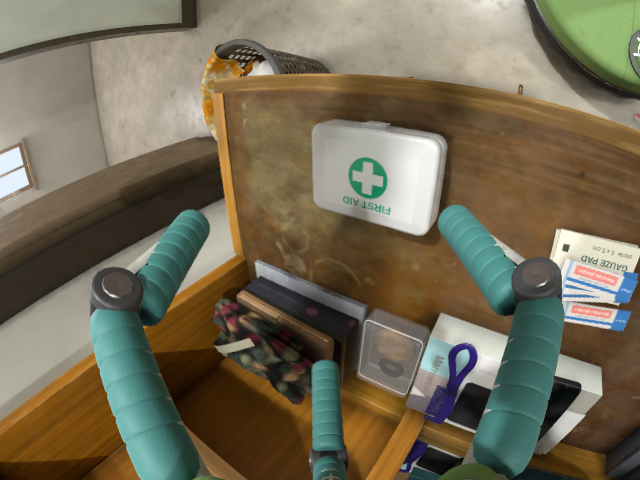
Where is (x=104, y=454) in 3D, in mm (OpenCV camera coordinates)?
(-350, 349, 352)

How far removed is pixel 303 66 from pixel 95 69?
2.638m

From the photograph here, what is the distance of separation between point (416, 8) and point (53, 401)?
1.273 meters

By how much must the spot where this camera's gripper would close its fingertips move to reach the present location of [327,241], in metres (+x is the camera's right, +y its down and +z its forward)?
(0.008, -0.016, 0.294)

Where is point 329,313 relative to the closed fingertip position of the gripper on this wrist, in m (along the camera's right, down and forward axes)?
(0.012, 0.089, 0.325)

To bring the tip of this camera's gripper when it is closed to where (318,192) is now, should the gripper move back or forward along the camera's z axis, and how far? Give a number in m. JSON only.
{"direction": "forward", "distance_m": 0.217}

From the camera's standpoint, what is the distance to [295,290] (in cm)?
49.5

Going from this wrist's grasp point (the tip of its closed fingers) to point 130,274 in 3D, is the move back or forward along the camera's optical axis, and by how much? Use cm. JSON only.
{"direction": "back", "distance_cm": 5.8}

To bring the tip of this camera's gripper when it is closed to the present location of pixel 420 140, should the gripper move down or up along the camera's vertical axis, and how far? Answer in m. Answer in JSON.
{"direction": "up", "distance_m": 0.103}

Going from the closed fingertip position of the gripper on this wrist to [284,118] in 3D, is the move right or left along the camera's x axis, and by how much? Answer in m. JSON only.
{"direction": "left", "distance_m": 0.046}

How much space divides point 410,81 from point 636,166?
0.228 metres

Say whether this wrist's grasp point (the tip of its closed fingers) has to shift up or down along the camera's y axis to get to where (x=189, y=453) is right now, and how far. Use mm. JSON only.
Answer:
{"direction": "down", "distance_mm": 23}

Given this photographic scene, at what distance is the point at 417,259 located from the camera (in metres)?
0.354

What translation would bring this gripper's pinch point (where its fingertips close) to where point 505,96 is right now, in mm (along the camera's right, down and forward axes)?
(159, -142, 97)

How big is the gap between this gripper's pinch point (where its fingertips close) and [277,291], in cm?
38.0

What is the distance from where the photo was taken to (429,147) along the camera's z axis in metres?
0.254

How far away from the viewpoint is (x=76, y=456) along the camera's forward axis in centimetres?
30.5

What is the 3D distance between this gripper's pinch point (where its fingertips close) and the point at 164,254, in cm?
6.6

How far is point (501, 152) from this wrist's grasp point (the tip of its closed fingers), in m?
0.225

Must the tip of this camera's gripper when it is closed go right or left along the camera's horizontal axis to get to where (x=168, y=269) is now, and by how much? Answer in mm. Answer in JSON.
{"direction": "left", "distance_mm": 44}
